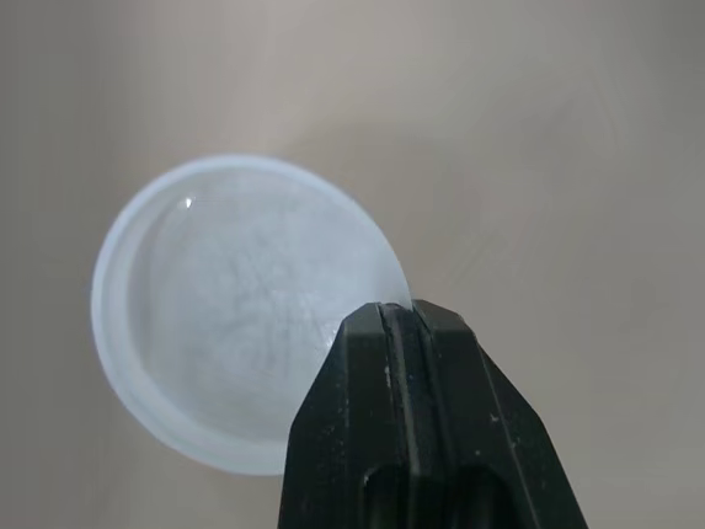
Operator: What's the distance to the lid seen at (225, 300) from the camera position?
Robot: 11.1 cm
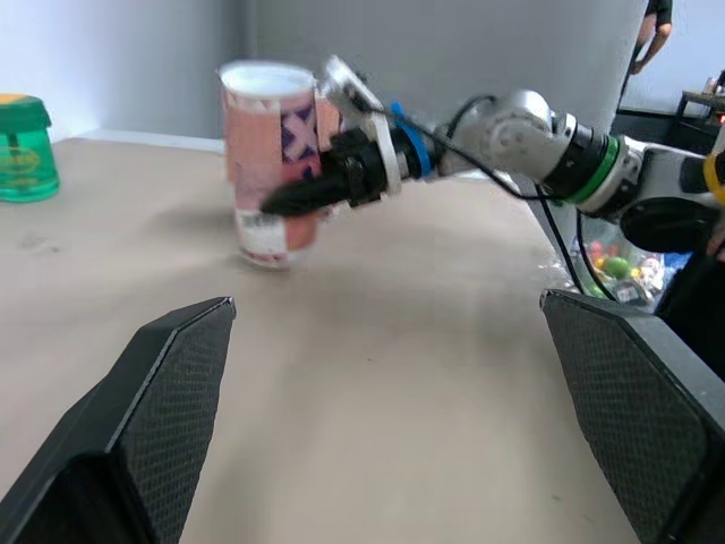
Operator: What's the distance to the held tube seen at (271, 160) from the camera position?
Robot: 34.8 cm
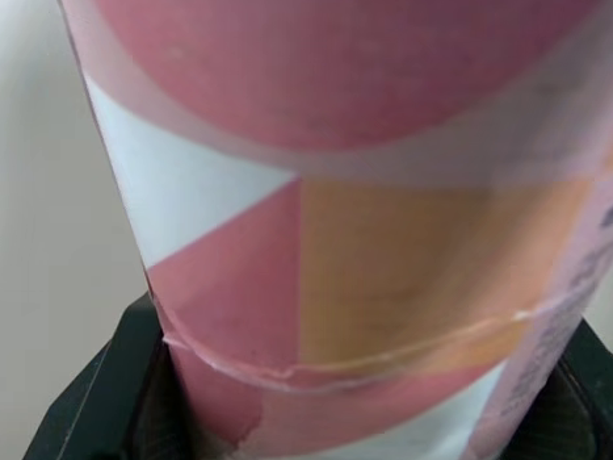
Operator: What's the distance to the tube seen at (352, 191) from the camera position?
Robot: 4.5 cm
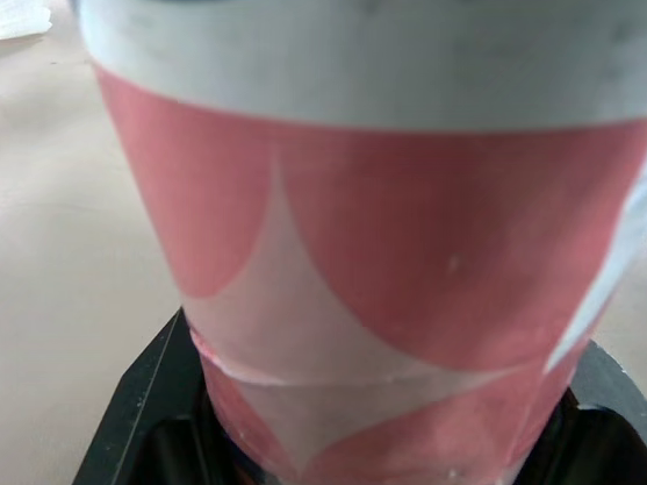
Operator: What's the distance to the tube seen at (395, 247) from the camera position?
Robot: 4.9 cm
